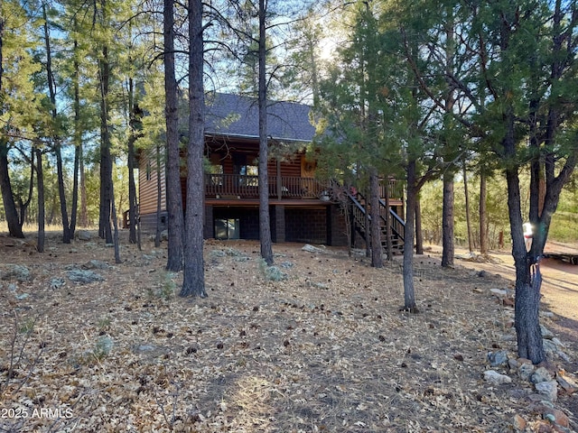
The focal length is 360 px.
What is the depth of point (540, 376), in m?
3.60
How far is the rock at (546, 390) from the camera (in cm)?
340.4
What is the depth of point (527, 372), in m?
3.72
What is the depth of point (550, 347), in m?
4.55
